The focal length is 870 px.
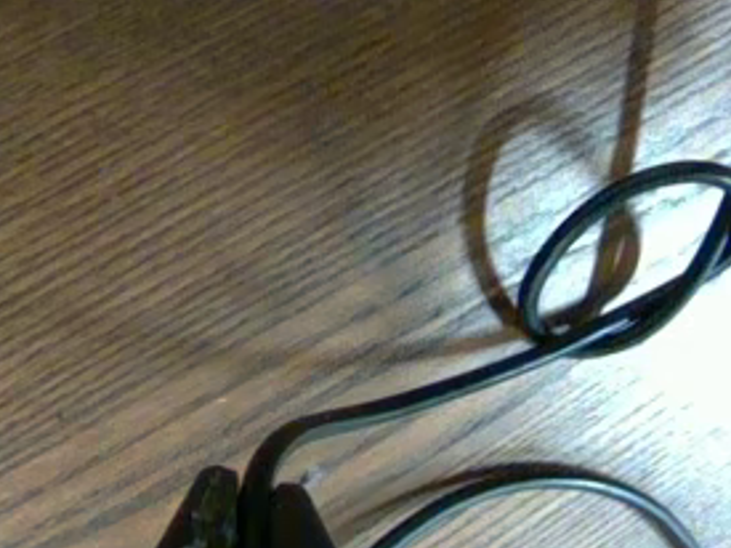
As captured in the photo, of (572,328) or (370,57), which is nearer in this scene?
(370,57)

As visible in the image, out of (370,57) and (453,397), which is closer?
(370,57)

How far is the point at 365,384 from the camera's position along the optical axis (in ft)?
0.487

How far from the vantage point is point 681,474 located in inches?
7.17

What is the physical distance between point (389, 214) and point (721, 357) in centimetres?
8.0

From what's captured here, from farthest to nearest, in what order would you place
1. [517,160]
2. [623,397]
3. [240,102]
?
[623,397] > [517,160] > [240,102]

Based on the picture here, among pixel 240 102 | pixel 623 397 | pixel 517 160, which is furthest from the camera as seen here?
pixel 623 397

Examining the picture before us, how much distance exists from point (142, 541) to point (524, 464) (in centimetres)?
7.1

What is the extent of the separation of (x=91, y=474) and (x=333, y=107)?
69 mm

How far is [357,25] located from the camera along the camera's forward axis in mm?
133

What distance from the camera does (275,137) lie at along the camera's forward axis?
0.432 feet

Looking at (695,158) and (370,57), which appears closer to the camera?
(370,57)

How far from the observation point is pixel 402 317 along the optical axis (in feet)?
0.486

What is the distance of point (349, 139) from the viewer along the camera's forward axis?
0.137 metres

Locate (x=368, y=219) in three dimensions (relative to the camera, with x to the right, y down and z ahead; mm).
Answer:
(0, -9, 141)

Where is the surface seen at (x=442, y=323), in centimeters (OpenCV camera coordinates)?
(1.3, 0.8, 15.1)

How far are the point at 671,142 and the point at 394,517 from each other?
84 mm

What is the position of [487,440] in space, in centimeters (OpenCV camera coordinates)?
(2.2, 3.0, 16.1)

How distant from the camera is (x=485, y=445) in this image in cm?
16.1

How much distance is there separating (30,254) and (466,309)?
0.073 metres

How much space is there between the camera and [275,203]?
13.4 centimetres

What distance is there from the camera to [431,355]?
0.499 ft

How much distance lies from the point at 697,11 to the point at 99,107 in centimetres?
10.6
